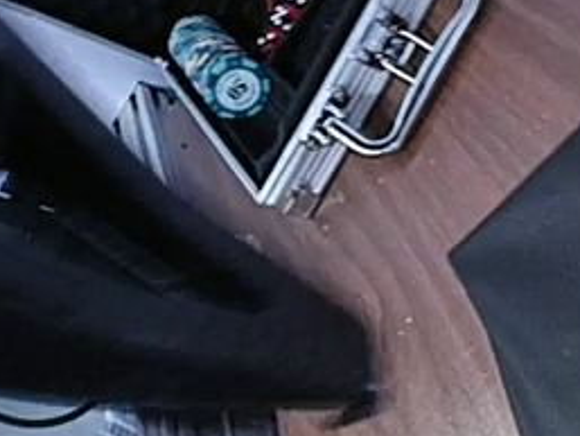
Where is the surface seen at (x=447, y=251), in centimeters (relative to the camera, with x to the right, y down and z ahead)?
(6.3, 1.4, 30.5)

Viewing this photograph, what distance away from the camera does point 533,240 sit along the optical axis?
275 millimetres

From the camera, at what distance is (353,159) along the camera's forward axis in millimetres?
396

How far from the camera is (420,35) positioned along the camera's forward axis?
1.196ft

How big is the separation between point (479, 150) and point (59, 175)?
25.1cm

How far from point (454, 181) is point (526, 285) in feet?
0.25

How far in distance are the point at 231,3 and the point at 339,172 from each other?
0.19 m

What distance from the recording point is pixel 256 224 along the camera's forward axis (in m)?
0.45

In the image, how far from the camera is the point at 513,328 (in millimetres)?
272

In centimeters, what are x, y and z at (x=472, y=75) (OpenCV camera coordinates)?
(8.4, -6.3, 34.1)

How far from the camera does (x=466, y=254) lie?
0.30m

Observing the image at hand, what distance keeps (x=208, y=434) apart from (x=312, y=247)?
314mm

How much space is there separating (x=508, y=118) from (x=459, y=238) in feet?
0.18

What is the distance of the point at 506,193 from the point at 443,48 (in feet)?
0.27

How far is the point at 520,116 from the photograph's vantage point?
311 millimetres

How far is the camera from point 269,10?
0.47m

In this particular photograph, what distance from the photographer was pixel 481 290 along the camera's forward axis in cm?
28.7

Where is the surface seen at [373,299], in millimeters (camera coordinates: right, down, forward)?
(39, 38, 355)
